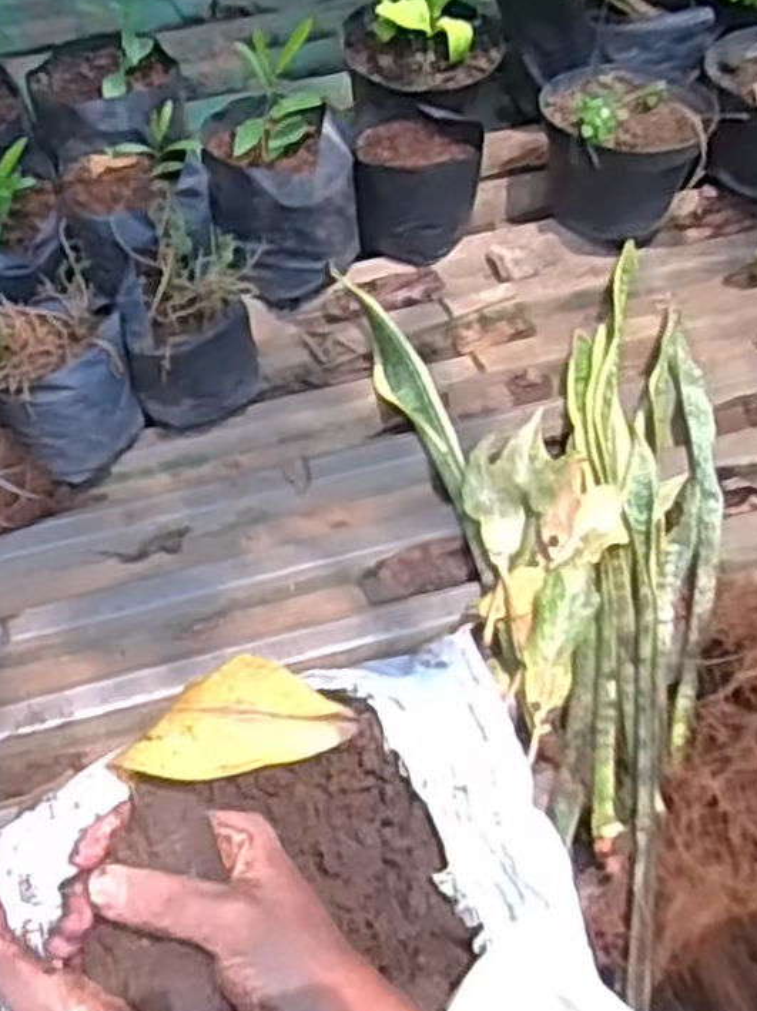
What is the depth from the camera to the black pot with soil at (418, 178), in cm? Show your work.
Opposite edges: (418, 108), (418, 267)
Physical size across the line of sight ≈ 16.5 cm
Size in pixels = 267 - 108 = 159 px
Focal length ≈ 1090 px
Distance = focal length · physical size / size in pixels = 1090 · 16.5 / 159 = 113.1 cm
